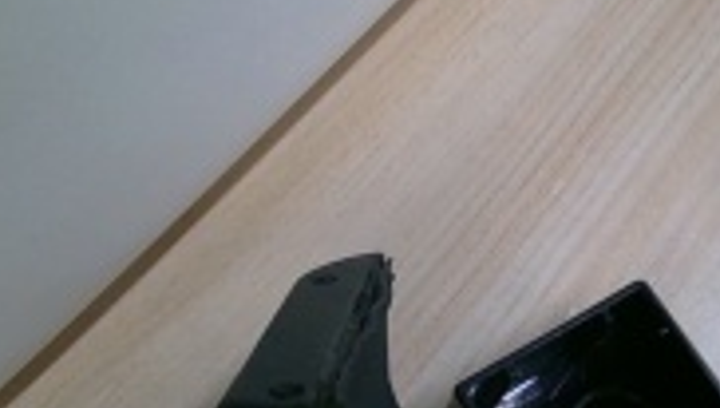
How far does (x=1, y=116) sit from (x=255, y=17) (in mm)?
37

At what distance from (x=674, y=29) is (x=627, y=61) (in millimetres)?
14

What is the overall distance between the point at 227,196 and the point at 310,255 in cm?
1.7

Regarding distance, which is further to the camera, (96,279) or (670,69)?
(670,69)

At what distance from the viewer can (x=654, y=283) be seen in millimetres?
140

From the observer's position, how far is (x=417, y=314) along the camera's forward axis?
13.6 centimetres

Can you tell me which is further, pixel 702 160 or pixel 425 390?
pixel 702 160

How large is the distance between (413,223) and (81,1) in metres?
0.07

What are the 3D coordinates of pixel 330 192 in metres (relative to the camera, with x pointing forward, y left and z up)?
(0.146, 0.004, 0.002)

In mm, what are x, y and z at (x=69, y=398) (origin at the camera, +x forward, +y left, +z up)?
(127, 41, -28)

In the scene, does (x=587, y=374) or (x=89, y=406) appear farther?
(x=89, y=406)

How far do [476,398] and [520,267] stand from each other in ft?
0.15

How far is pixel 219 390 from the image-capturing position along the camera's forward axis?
129mm

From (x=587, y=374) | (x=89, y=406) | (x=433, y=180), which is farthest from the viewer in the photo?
(x=433, y=180)

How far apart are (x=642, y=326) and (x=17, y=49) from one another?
0.242ft

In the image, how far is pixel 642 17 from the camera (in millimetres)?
170

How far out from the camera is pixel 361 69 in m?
0.16

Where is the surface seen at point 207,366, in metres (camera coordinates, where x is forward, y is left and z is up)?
(0.130, 0.022, -0.024)

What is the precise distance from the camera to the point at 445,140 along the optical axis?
0.500 feet

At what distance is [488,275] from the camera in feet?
0.46

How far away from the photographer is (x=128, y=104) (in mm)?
100

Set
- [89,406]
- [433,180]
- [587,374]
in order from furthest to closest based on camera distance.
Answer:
1. [433,180]
2. [89,406]
3. [587,374]

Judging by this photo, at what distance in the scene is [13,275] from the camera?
102 millimetres
